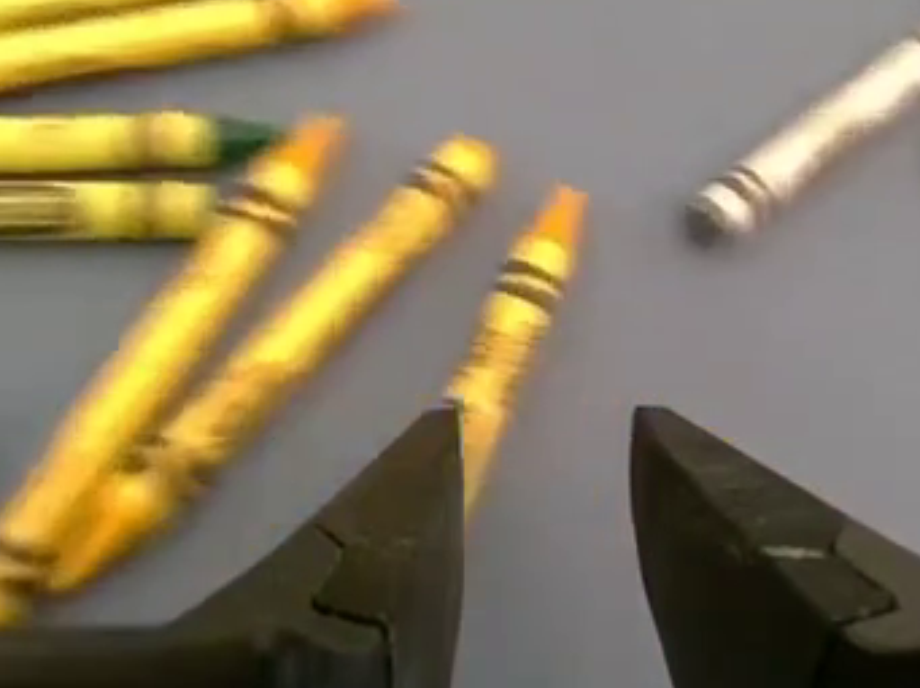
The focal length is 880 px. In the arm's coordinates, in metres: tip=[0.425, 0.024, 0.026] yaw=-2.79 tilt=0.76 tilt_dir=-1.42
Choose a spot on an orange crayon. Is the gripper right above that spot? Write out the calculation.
Orange crayon: at (516, 319)
Spot straight below the gripper: (501, 502)
Error right in the picture ~ 0.002 m
Error up in the picture ~ 0.028 m
Picture right, in the arm's axes = (cos(yaw), sin(yaw)) = (cos(-2.79), sin(-2.79)) = (-0.939, -0.344)
Picture up, in the arm's axes = (-sin(yaw), cos(yaw)) = (0.344, -0.939)
Move = error right * picture right + error up * picture up = 0.002 * (-0.939, -0.344) + 0.028 * (0.344, -0.939) = (0.008, -0.027) m
New position = tip + move = (0.425, 0.024) + (0.008, -0.027) = (0.433, -0.003) m
Length of the move = sqrt(0.008**2 + (-0.027)**2) = 0.028 m
Lined up (within 0.02 m)? 0.028 >= 0.02, so no
